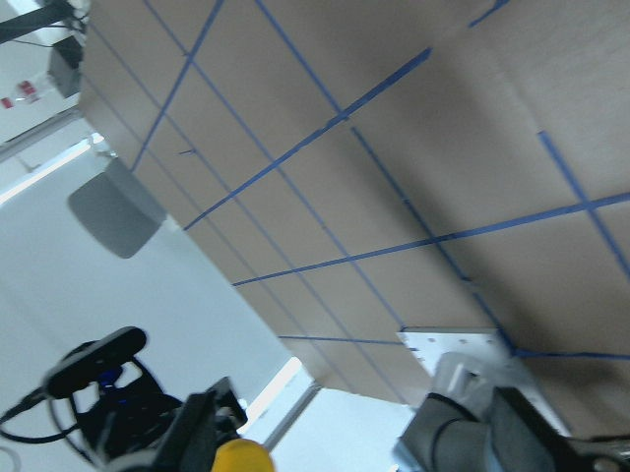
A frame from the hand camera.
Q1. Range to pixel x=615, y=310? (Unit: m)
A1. 0.574

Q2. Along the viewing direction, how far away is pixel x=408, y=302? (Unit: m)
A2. 0.878

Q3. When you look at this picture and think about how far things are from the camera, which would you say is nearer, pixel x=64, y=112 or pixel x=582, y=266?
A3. pixel x=582, y=266

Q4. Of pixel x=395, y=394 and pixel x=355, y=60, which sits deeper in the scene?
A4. pixel x=395, y=394

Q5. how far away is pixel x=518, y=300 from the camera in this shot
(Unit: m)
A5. 0.677

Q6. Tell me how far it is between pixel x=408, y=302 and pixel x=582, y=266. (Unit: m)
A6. 0.359

